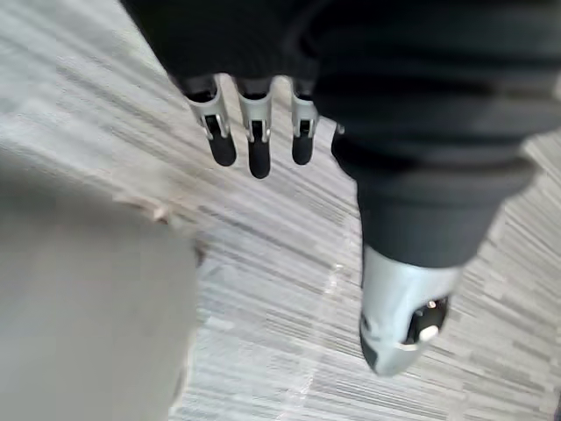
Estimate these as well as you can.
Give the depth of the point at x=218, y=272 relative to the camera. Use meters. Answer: 0.573 meters
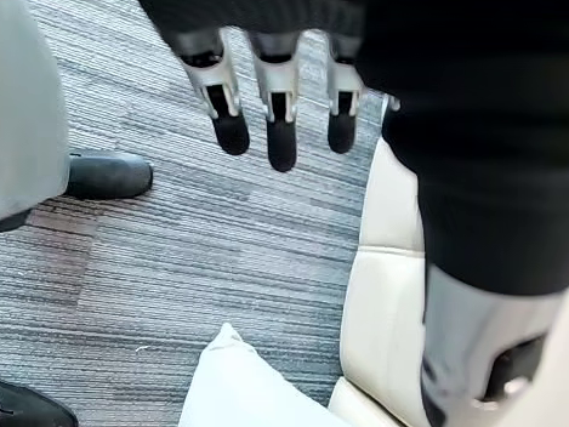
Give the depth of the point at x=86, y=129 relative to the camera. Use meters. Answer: 0.556 meters
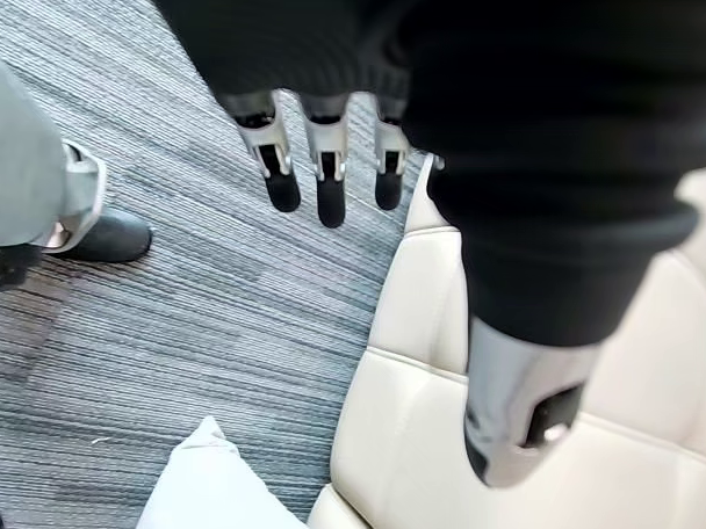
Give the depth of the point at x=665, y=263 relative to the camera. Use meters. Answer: 0.333 meters
